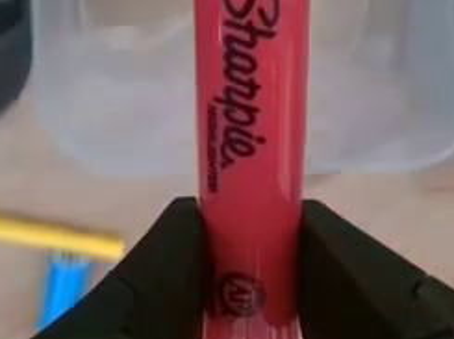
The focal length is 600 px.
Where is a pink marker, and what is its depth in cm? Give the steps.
Pixel: (247, 67)
Opposite edges: (197, 105), (306, 105)
Size in pixels = 306 - 197 = 109 px
Physical size ≈ 1.6 cm
Depth = focal length * physical size / size in pixels = 600 * 1.6 / 109 = 8.8 cm
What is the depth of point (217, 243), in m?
0.094
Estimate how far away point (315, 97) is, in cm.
26.9
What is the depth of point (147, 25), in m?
0.248
